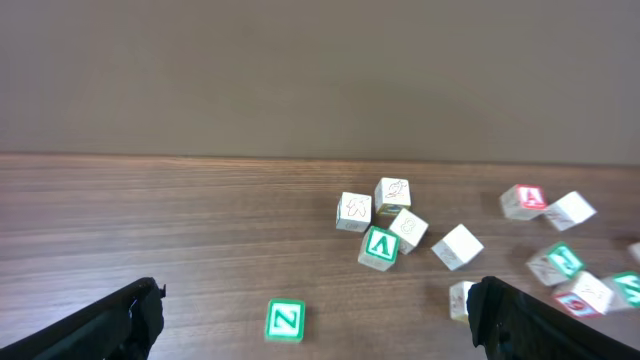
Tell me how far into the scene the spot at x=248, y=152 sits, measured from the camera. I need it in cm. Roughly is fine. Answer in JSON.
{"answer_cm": 38}
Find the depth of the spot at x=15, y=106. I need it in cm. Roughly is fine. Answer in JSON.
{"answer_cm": 30}
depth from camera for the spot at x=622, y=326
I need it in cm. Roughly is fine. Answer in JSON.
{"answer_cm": 33}
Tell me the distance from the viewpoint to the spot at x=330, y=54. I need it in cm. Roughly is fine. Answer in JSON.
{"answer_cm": 27}
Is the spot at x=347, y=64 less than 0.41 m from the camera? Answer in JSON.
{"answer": true}
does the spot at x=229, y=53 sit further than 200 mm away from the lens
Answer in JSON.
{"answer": true}
